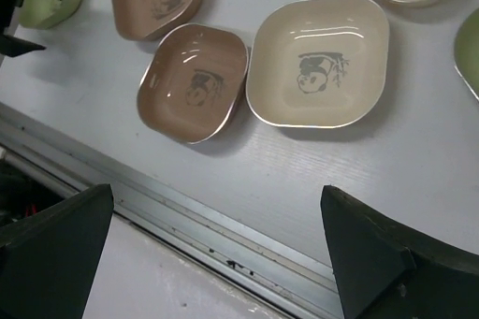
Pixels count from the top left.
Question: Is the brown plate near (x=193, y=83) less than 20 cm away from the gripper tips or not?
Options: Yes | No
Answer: No

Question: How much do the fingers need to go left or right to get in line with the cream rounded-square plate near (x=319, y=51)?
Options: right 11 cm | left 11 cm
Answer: right 11 cm

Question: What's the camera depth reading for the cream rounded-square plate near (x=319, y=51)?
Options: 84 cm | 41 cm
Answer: 41 cm

